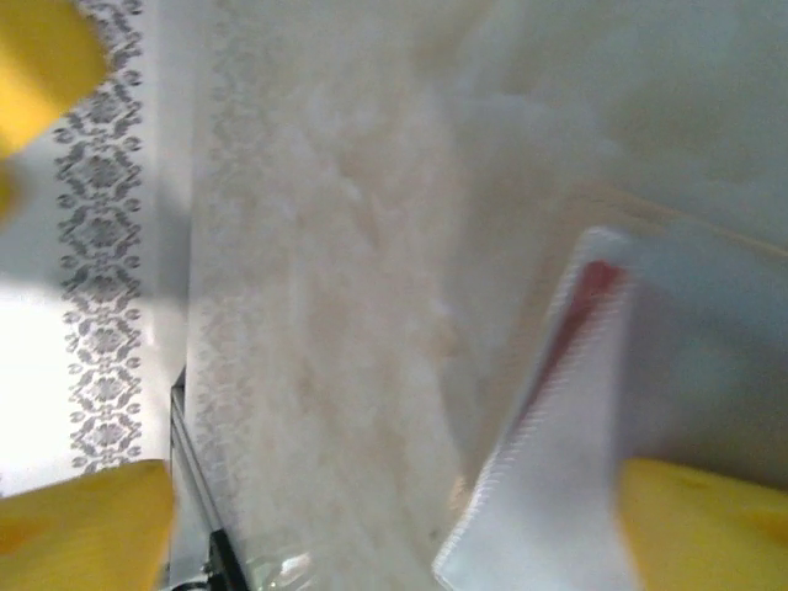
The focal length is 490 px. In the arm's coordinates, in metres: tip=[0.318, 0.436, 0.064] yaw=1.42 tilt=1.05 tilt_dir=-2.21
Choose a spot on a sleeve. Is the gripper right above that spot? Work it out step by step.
Sleeve: at (579, 494)
Spot straight below the gripper: (561, 438)
Gap right in the picture ≈ 0.005 m
Gap up in the picture ≈ -0.013 m
Picture right, in the arm's axes = (cos(yaw), sin(yaw)) = (cos(1.42), sin(1.42)) = (0.150, 0.989)
Picture up, in the arm's axes = (-sin(yaw), cos(yaw)) = (-0.989, 0.150)
Move = gap right · picture right + gap up · picture up = 0.005 · (0.150, 0.989) + (-0.013) · (-0.989, 0.150) = (0.014, 0.003) m
Target = tip + move = (0.318, 0.436) + (0.014, 0.003) = (0.332, 0.439) m
Distance to move = √(0.014² + 0.003²) = 0.014 m
Lined up (within 0.02 m)? 0.014 < 0.02, so yes
